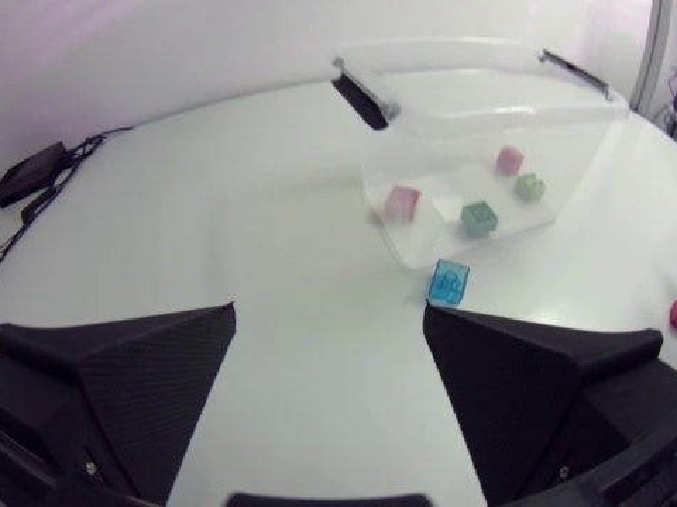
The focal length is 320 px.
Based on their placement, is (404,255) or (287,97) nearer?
(404,255)

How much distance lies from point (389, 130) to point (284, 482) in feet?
0.91

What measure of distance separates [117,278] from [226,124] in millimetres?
360

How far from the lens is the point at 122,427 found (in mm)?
46

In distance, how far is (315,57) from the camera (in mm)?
609

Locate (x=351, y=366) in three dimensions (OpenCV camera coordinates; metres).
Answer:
(0.012, 0.096, 0.257)

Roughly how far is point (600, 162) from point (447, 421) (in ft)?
1.74

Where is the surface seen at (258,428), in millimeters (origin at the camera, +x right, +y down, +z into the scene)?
(-62, 143, 225)

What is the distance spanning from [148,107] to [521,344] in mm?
798

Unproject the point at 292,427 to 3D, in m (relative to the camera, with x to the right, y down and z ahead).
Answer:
(-0.035, 0.139, 0.225)

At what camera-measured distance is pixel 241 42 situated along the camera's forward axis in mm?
543

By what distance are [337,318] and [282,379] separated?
74 mm

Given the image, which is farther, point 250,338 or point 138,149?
point 138,149

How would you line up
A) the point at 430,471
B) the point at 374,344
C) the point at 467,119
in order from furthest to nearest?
the point at 374,344
the point at 430,471
the point at 467,119

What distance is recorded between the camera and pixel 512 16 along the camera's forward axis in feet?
1.89

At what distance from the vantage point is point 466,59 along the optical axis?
30.4cm

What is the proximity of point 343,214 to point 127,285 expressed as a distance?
27.4cm

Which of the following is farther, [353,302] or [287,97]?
[287,97]

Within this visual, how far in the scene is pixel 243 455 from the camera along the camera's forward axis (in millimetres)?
209

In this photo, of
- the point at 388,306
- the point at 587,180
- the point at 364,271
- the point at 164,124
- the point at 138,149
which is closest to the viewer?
the point at 388,306

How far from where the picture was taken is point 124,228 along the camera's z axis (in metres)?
0.38

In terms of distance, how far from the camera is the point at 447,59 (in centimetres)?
30.0

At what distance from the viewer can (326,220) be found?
36.7 centimetres
